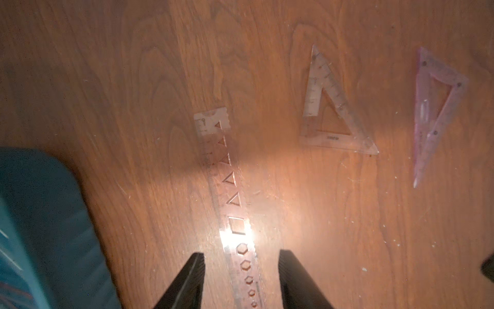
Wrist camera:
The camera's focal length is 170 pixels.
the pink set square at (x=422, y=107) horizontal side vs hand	right
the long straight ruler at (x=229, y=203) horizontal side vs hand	left
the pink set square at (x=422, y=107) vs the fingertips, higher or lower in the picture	higher
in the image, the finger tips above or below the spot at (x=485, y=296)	above
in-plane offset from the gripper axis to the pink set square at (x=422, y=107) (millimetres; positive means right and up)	(184, 50)
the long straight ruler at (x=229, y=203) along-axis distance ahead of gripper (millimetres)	74
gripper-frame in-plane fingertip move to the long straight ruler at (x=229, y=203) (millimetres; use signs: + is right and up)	(-14, -30)
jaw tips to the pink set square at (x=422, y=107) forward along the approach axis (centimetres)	11.8
